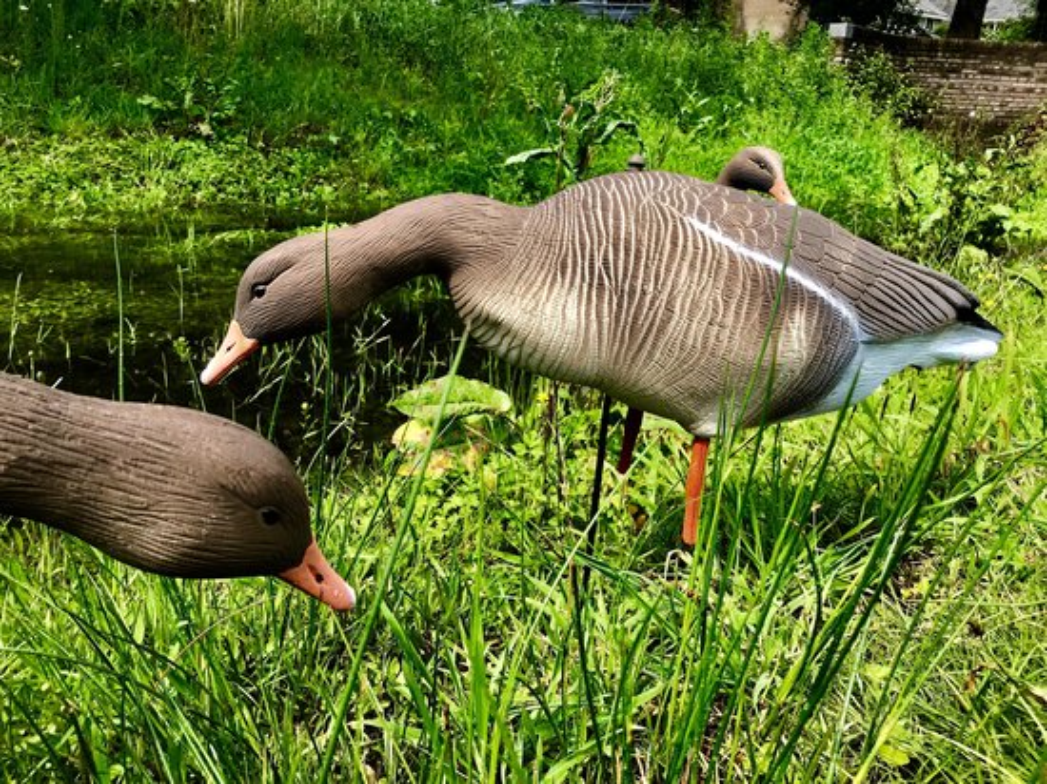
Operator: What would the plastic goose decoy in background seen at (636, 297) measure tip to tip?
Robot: approximately 0.68 m
